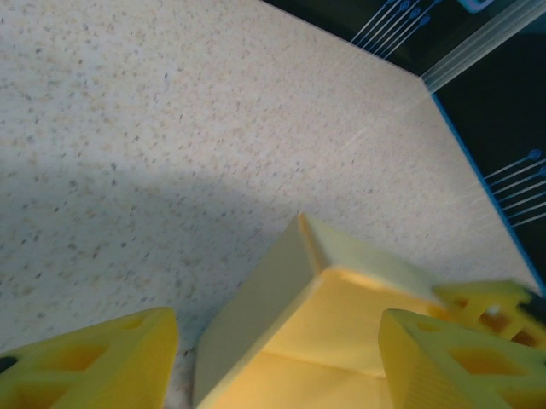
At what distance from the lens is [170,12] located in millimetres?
311

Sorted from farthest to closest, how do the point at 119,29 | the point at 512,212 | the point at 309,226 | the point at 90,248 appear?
1. the point at 512,212
2. the point at 119,29
3. the point at 90,248
4. the point at 309,226

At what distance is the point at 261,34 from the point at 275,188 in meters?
0.220

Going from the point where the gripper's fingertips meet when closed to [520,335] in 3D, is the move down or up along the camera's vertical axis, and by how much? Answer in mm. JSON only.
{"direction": "down", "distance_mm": 19}

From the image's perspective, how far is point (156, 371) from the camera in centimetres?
8.0

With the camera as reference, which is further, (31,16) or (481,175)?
(481,175)

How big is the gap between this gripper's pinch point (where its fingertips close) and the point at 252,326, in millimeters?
57

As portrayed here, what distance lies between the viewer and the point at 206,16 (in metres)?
0.344

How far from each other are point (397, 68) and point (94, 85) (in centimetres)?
59.7

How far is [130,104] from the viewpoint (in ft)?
0.778

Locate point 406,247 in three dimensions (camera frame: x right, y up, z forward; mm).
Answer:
(151, -49, 374)

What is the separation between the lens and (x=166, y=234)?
0.209 meters

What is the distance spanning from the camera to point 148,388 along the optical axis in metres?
0.075

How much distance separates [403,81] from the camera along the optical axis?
25.42 inches

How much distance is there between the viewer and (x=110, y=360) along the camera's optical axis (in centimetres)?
6.4

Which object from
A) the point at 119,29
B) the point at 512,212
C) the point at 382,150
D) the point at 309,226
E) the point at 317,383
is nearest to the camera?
the point at 309,226

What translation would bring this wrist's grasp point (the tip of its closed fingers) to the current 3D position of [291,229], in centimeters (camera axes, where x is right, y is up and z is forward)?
(0.7, 2.3, 5.8)

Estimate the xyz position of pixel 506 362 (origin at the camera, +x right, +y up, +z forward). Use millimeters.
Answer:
(46, -31, 64)

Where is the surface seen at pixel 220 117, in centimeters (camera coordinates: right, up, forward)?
(-4.5, 7.5, 28.7)

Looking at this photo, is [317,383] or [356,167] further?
[356,167]

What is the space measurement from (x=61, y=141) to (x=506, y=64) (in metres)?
0.801

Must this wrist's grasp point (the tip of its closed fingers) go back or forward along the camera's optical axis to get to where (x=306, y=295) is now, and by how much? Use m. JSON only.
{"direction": "forward", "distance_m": 0.031}

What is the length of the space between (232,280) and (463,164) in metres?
0.586

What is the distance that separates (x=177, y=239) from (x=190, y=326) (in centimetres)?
5.5

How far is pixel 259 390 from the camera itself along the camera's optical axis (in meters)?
0.193

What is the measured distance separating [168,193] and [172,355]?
14.6cm

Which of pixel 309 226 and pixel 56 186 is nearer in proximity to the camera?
pixel 309 226
